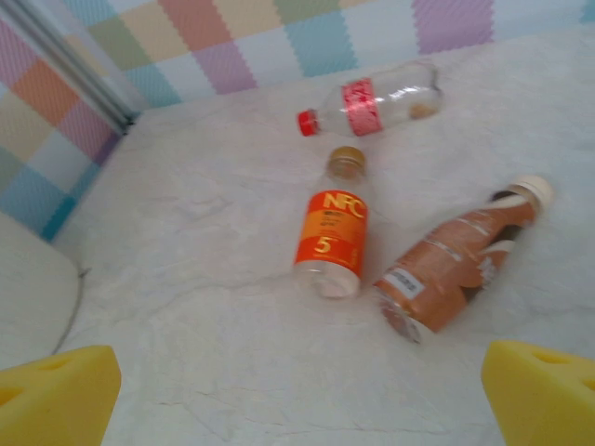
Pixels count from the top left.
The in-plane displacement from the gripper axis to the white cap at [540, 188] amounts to 0.201 metres right and 0.032 metres down.
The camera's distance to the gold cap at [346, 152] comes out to 0.373 metres.
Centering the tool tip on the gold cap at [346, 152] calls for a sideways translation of 0.051 metres right.
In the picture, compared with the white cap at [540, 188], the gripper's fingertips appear lower.
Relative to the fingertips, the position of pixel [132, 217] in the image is higher.
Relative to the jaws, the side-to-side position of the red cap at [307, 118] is 0.013 metres right.
